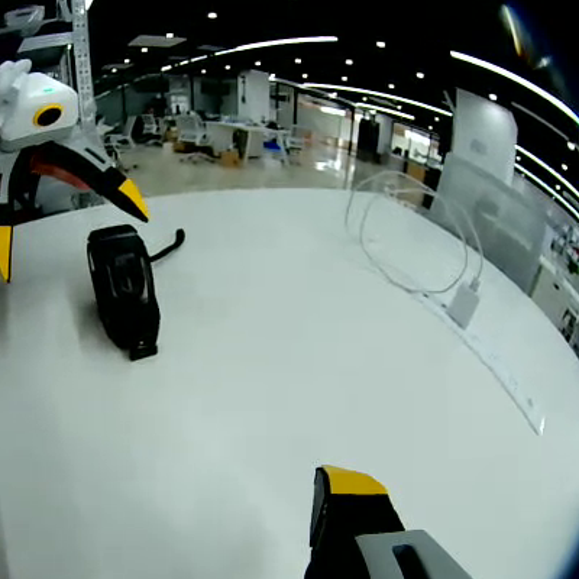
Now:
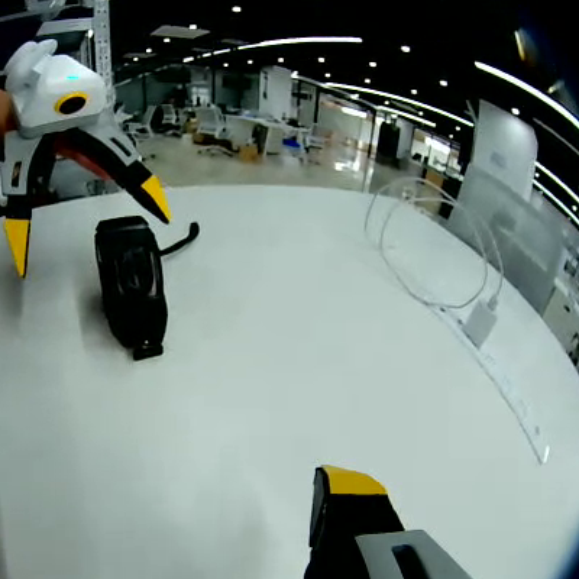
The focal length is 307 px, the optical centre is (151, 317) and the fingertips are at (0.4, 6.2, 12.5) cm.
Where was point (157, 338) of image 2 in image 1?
[152, 338]
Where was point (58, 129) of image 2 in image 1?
[35, 142]
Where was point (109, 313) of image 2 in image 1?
[103, 317]
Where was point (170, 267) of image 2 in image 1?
[159, 272]
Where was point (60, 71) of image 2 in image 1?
[36, 86]
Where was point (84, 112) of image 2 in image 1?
[60, 123]
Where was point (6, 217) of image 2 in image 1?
out of view
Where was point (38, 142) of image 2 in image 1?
[17, 155]
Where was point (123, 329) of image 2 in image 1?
[118, 331]
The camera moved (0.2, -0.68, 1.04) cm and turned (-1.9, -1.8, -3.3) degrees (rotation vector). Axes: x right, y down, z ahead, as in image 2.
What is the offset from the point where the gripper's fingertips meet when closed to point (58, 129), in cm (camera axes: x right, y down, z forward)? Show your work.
In image 1: (35, 142)
Lens distortion: too large to triangulate
Depth by eye ≈ 22.8 cm
Right of the camera ≈ -8.3 cm
Down from the camera ≈ -16.9 cm
Offset = (right, down, depth) - fingertips = (-8.3, -16.9, 22.8) - (0.4, 6.2, 12.5) = (-8.7, -23.1, 10.3) cm
Between the fingers? no
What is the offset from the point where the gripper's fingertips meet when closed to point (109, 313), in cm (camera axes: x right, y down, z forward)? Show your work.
In image 1: (103, 317)
Lens distortion: small
With the camera's turn undone = (103, 317) rotated by (1.9, 1.8, 3.3) degrees = (113, 304)
Parallax in y = 304 - 313 = -9 px, too small to triangulate
Depth by eye ≈ 24.3 cm
Right of the camera = (x - centre x) · depth / focal length = (109 - 151) · 24.3 / 307 = -3.3 cm
Down from the camera = (y - centre y) · depth / focal length = (313 - 317) · 24.3 / 307 = -0.3 cm
Offset = (right, down, depth) - fingertips = (-3.3, -0.3, 24.3) - (0.4, 6.2, 12.5) = (-3.7, -6.5, 11.8) cm
Between the fingers? no
